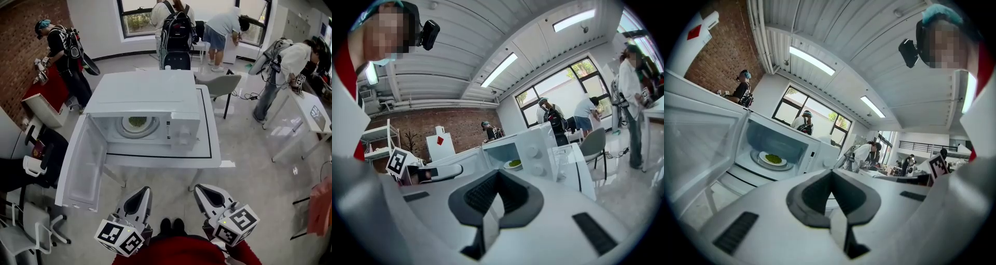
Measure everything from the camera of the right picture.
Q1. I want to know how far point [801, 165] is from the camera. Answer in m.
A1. 0.31 metres

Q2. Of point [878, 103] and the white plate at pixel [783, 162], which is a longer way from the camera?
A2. Point [878, 103]

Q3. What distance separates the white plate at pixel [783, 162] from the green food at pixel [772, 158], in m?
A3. 0.06 metres

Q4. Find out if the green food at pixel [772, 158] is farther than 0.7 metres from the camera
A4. No

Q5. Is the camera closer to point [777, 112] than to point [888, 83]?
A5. No

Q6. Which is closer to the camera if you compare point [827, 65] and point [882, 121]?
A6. Point [827, 65]

